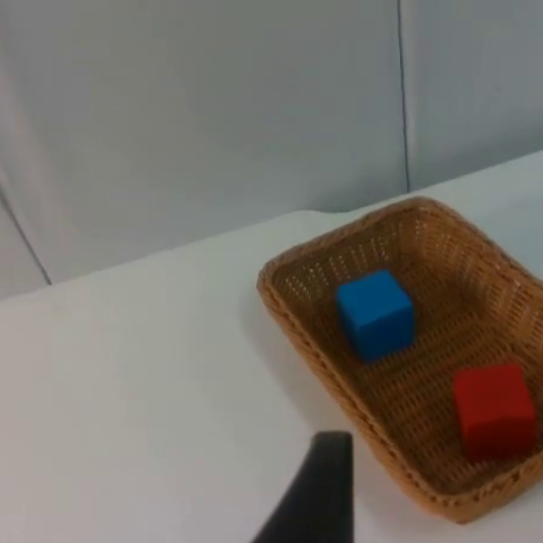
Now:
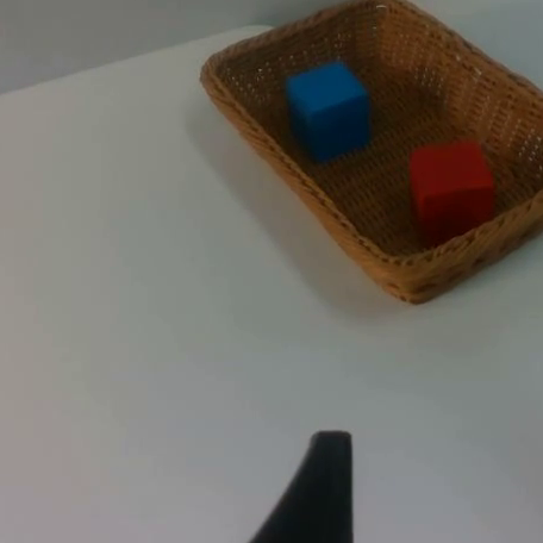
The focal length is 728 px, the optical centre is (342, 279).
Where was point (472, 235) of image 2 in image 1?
[517, 472]
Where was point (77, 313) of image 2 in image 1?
[139, 524]
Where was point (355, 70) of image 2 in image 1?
[399, 264]
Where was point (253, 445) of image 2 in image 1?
out of view
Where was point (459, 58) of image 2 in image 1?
[498, 268]
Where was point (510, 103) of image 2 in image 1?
out of view
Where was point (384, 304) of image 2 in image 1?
[430, 523]
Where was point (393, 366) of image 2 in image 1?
out of view
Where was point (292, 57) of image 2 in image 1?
[341, 257]
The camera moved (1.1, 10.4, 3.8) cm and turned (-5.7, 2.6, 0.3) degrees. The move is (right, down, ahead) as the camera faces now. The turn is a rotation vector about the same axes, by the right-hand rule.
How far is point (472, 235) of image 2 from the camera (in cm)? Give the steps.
Match in image 1: (517, 472)
Lens distortion: small
Corrected for the turn = (517, 472) rotated by (5.7, -2.6, -0.3) degrees = (480, 394)
Disparity in y = 394 − 235 = 159 px
Pixels from centre = 394 − 279 = 115 px
Depth = (focal length × move down − pixels from centre × move ahead) ÷ disparity = (728 × 10.4 − 115 × 3.8) ÷ 159 = (7571.2 − 437) ÷ 159 = 7134.2 ÷ 159 = 44.9 cm
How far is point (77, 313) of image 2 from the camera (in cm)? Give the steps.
Match in image 1: (139, 524)
Lens distortion: small
Corrected for the turn = (139, 524) rotated by (5.7, -2.6, -0.3) degrees = (110, 450)
Disparity in y = 450 − 313 = 137 px
Pixels from centre = 450 − 279 = 171 px
Depth = (focal length × move down − pixels from centre × move ahead) ÷ disparity = (728 × 10.4 − 171 × 3.8) ÷ 137 = (7571.2 − 649.8) ÷ 137 = 6921.4 ÷ 137 = 50.5 cm
